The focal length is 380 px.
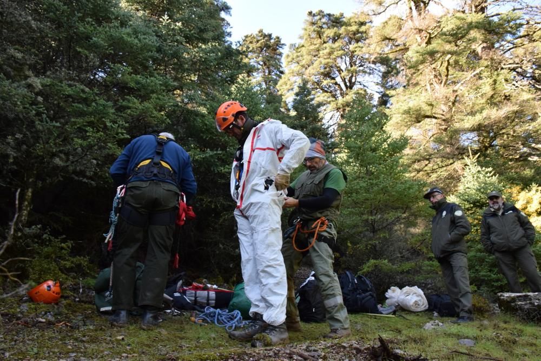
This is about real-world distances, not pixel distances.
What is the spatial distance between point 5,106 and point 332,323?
4335mm

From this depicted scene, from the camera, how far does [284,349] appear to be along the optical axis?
275 cm

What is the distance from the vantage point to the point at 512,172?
1293 centimetres

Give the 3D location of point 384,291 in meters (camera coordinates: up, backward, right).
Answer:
(-2.19, -7.50, 2.23)

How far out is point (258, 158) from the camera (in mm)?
3660

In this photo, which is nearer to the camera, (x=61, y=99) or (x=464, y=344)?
(x=464, y=344)

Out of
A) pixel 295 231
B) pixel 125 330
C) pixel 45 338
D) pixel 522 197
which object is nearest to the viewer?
pixel 45 338

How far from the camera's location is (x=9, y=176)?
5.32m

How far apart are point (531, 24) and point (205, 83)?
14.7 meters

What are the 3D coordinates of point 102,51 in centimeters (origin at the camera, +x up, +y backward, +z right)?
(221, -654, -287)

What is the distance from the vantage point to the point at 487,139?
14.4 metres

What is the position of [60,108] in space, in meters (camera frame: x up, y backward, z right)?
(1.09, -5.80, -3.18)

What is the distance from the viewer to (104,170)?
19.5 feet

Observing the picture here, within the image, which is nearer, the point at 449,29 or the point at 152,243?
the point at 152,243

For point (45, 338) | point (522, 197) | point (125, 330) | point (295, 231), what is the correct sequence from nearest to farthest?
1. point (45, 338)
2. point (125, 330)
3. point (295, 231)
4. point (522, 197)

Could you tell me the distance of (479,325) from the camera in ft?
16.3

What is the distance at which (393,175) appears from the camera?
26.0ft

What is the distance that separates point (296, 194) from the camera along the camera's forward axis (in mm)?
4496

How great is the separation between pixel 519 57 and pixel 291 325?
15.9 metres

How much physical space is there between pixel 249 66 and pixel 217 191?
3922 mm

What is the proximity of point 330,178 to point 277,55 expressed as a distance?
2808 centimetres

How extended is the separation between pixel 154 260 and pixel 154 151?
1.16 m

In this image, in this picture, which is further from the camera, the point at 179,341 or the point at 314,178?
the point at 314,178
